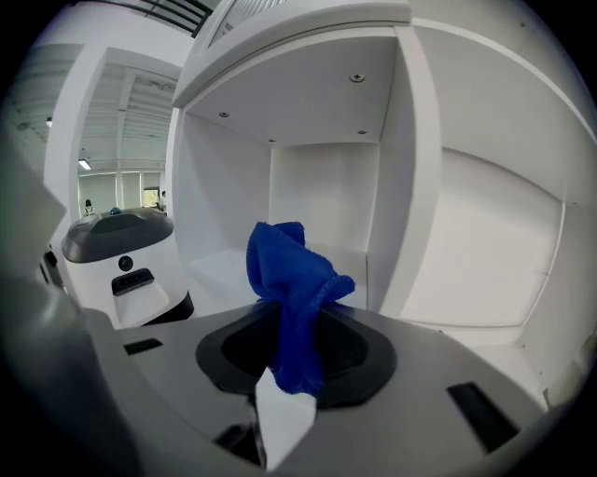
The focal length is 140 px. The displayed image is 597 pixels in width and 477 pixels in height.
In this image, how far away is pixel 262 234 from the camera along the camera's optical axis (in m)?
0.109

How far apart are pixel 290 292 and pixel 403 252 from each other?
0.075 meters

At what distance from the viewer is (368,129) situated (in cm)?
18.5

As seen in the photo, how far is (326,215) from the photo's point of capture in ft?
1.071

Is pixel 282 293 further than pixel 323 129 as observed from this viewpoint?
No

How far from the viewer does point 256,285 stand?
0.372 feet

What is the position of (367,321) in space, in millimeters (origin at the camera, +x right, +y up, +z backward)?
(38, -49, -67)

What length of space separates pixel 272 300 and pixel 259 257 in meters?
0.033

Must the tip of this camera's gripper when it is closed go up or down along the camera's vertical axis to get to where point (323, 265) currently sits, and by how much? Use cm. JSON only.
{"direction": "up", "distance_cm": 2.8}

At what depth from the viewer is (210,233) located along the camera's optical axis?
225mm

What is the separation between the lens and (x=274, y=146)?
0.312m

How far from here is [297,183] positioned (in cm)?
33.8

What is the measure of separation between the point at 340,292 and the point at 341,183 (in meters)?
0.257

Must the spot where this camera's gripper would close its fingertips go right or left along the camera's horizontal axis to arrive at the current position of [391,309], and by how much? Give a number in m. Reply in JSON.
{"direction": "right", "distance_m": 0.066}

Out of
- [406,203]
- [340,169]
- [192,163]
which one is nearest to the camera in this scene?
[406,203]

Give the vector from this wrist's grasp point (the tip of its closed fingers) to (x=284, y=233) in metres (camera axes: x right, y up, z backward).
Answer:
(-0.006, 0.055, -0.016)

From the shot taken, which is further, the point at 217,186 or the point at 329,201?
the point at 329,201

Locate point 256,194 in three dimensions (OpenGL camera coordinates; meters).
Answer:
(-0.100, 0.097, -0.316)

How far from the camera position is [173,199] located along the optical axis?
0.160 metres

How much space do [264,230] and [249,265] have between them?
34mm

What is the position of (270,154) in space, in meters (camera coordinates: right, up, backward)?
(-0.073, 0.208, -0.328)

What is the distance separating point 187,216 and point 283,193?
0.234 m

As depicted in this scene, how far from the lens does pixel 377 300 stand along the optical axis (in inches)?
4.27

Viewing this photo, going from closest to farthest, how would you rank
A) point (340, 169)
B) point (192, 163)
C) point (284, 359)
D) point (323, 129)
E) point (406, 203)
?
point (406, 203), point (284, 359), point (192, 163), point (323, 129), point (340, 169)

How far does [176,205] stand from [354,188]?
1.072 ft

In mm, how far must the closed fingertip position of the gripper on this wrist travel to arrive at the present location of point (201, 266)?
161

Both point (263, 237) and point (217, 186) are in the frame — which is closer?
point (263, 237)
